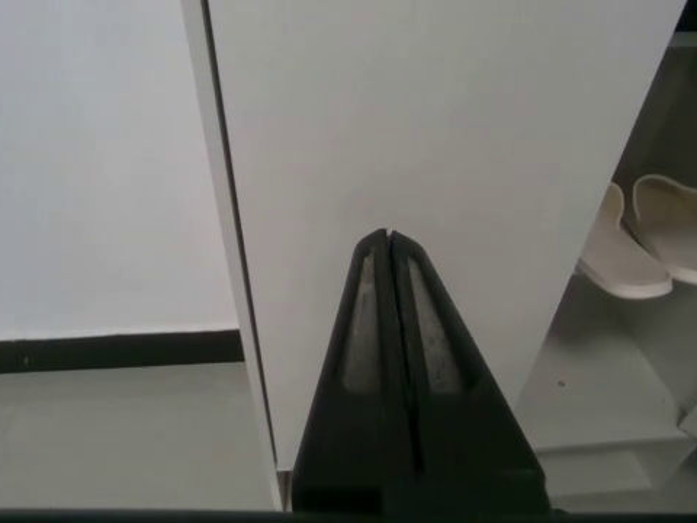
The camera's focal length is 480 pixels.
The photo places pixel (x=6, y=387) at a depth of 75.2 cm.
The range from the camera to pixel (x=176, y=231) is 64.4 cm.
The vector from pixel (x=542, y=34) to pixel (x=549, y=225) has a length of 13.3 cm.
Seen from the camera, pixel (x=542, y=34) lies at a depth of 25.2 cm.
The range from the camera to pixel (x=279, y=385) is 40.5 cm.
